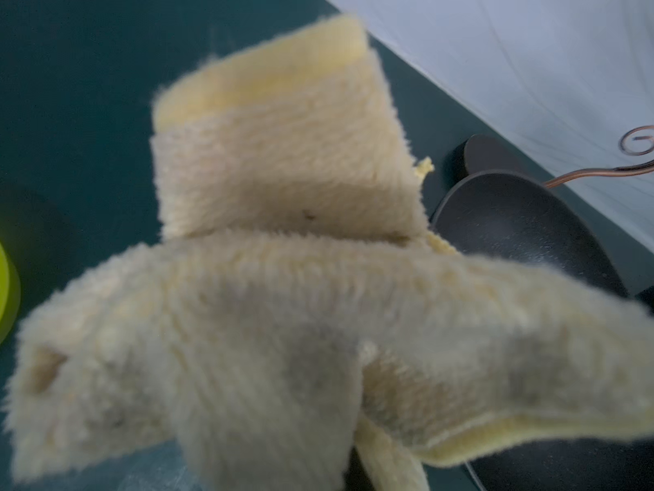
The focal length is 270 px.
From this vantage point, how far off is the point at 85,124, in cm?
22.3 centimeters
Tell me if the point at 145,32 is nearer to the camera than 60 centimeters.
Yes
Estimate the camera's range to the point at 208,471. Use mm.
61 millimeters
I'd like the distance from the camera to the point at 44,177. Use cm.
20.2 centimeters
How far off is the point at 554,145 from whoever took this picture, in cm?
48.6 centimeters
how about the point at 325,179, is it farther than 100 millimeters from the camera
No
